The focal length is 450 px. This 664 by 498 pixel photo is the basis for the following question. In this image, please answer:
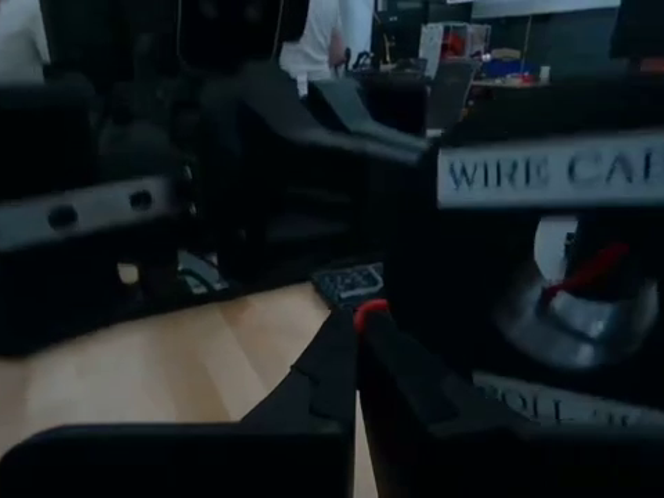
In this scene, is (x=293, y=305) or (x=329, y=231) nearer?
(x=329, y=231)

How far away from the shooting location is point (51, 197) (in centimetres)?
10.2

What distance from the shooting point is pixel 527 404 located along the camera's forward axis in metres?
0.09

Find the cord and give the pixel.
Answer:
[371, 307]

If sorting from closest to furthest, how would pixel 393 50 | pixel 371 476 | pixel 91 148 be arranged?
pixel 91 148
pixel 371 476
pixel 393 50

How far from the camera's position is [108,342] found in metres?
0.51

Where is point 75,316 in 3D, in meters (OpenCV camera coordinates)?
(-0.066, 0.017, 0.112)

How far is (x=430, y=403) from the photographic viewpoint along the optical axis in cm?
6.3

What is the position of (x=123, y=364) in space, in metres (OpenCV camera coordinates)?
(-0.226, 0.125, 0.475)

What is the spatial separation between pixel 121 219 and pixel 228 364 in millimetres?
395

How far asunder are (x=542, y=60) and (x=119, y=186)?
6192 millimetres

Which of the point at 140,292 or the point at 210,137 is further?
the point at 140,292

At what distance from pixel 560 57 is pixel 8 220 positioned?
20.191 ft

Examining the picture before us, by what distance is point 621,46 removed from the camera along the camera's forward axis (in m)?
2.37

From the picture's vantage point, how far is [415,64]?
4.06 m

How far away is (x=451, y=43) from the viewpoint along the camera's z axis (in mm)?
5562

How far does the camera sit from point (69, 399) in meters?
0.42

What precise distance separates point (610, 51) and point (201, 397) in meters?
2.82
